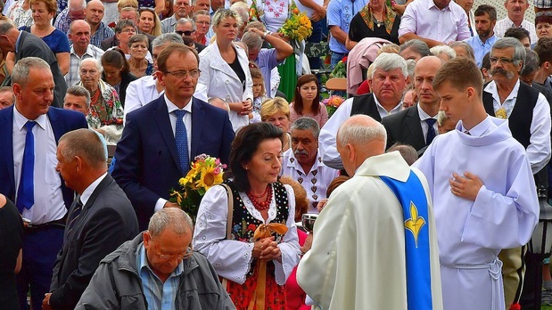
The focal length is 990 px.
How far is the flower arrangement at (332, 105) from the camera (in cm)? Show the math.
Endpoints: (344, 97), (328, 115)
Real size ≈ 28.3 cm
Size in pixels = √((344 - 328)² + (115 - 97)²) = 24 px
Depth = focal length · real size / size in pixels = 990 · 28.3 / 24 = 1167.4 cm
